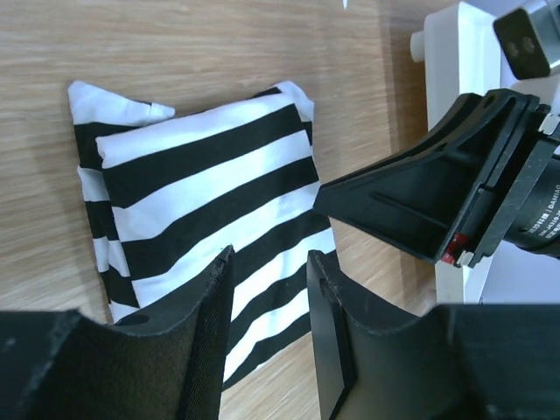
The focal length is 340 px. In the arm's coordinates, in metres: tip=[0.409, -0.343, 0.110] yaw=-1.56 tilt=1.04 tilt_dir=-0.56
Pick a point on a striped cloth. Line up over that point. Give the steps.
Striped cloth: pixel (178, 188)
Where the gripper would land: (196, 238)
Offset right in the picture ~ -0.012 m
Offset up in the picture ~ 0.029 m
Picture right, in the arm's axes = (cos(yaw), sin(yaw)) = (cos(-1.56), sin(-1.56)) = (0.011, -1.000)
Picture up, in the arm's axes = (-sin(yaw), cos(yaw)) = (1.000, 0.011)
Move = offset right * picture right + offset up * picture up = -0.012 * (0.011, -1.000) + 0.029 * (1.000, 0.011) = (0.029, 0.012) m
Target = tip + move = (0.409, -0.343) + (0.029, 0.012) = (0.438, -0.331) m
Length of the move = sqrt(0.029**2 + 0.012**2) = 0.031 m
Already lined up (within 0.02 m)? 0.031 >= 0.02, so no
